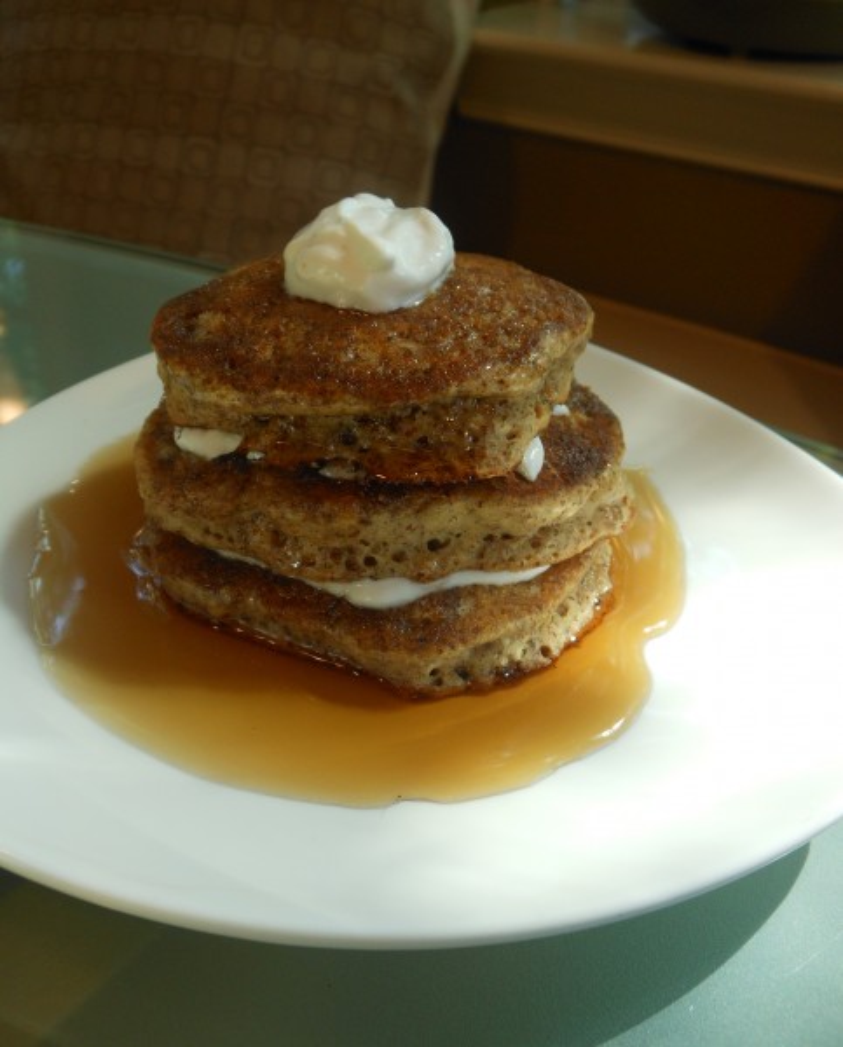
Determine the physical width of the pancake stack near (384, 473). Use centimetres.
Approx. 10.2cm.
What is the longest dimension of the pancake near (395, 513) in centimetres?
Approx. 10.1cm.
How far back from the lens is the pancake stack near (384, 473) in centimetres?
Approx. 35.6cm.
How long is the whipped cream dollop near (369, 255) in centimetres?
Approx. 3.5cm.
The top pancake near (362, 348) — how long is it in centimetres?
Approx. 8.7cm.
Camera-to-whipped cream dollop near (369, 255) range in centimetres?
Approx. 35.4cm.
